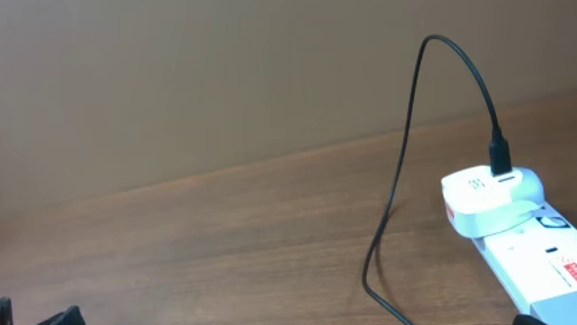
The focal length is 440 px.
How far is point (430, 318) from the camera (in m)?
0.311
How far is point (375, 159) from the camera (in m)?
0.554
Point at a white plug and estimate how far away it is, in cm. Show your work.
Position in the image: (491, 201)
Opposite edges: (447, 209), (541, 186)
Span in the image = sqrt((541 - 447)^2 + (209 - 186)^2) = 97 px
Actual span ≈ 6.8 cm
Distance = focal length * actual span / span in the image = 440 * 6.8 / 97 = 30.8 cm
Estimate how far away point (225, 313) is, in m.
0.390
